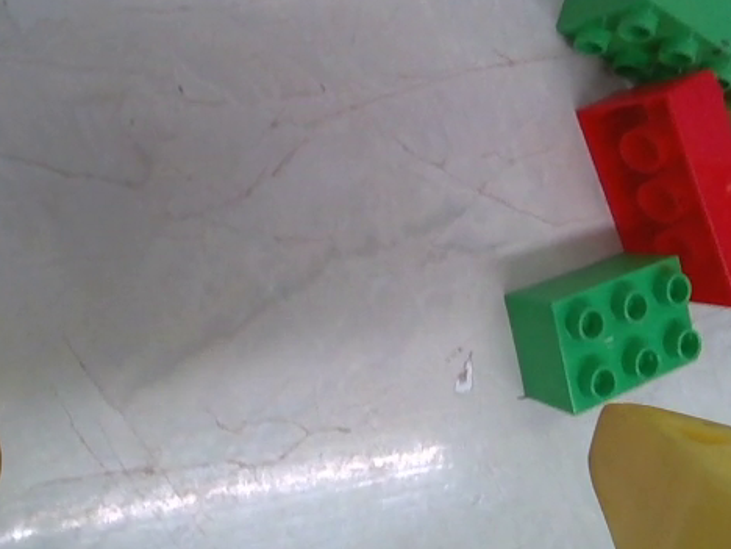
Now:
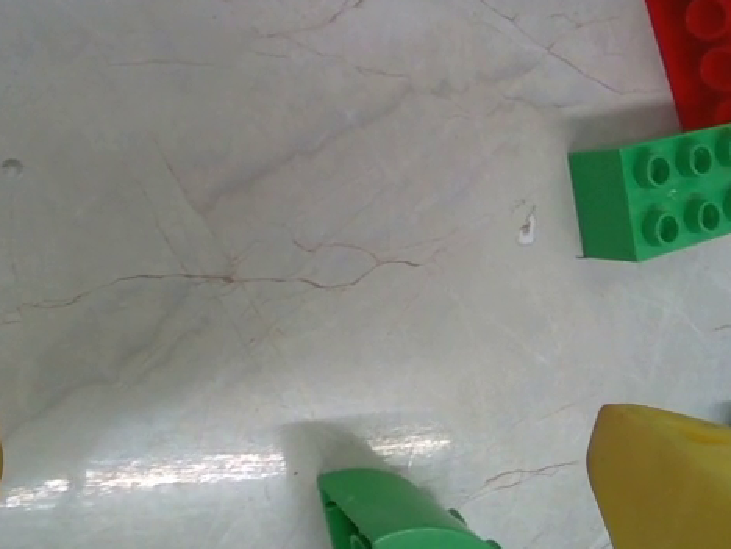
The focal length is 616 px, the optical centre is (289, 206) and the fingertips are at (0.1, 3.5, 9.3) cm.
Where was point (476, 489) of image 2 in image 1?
out of view
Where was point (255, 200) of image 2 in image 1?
[175, 389]
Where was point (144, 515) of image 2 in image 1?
out of view
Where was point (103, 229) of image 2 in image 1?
[15, 437]
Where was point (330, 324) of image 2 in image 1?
[259, 502]
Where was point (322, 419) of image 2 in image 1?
out of view
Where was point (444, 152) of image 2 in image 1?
[373, 311]
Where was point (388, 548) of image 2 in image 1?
out of view
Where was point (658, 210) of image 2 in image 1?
[593, 360]
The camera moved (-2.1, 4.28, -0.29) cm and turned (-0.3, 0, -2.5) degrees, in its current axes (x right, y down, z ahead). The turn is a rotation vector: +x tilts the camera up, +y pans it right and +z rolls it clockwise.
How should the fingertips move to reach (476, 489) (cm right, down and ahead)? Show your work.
Same point in image 1: out of view, so can't triangulate
Depth ~ 17.1 cm
Right of the camera = (x - centre x) * depth / focal length = (476 - 289) * 17.1 / 616 = 5.2 cm
Down from the camera = (y - centre y) * depth / focal length = (489 - 206) * 17.1 / 616 = 7.9 cm
Offset = (right, down, depth) - fingertips = (5.2, 7.9, 17.1) - (0.1, 3.5, 9.3) = (5.1, 4.4, 7.8) cm
Is that point where the fingertips would close? no
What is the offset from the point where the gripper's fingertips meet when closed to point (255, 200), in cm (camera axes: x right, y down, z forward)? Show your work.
Same point in image 1: (175, 389)
Lens distortion: small
With the camera's turn undone = (175, 389) rotated by (0.3, 0, 2.5) degrees = (167, 380)
Shift in y = 380 - 200 = 180 px
Pixels from centre = 380 - 206 = 174 px
Depth = (focal length * move down - pixels from centre * move ahead) / shift = (616 * 4.28 - 174 * (-0.29)) / 180 = (2636.48 - (-50.46)) / 180 = 2686.94 / 180 = 14.9 cm
Right of the camera = (x - centre x) * depth / focal length = (255 - 289) * 14.9 / 616 = -0.8 cm
Down from the camera = (y - centre y) * depth / focal length = (200 - 206) * 14.9 / 616 = -0.1 cm
Offset = (right, down, depth) - fingertips = (-0.8, -0.1, 14.9) - (0.1, 3.5, 9.3) = (-0.9, -3.6, 5.6) cm
Is that point where the fingertips would close? no
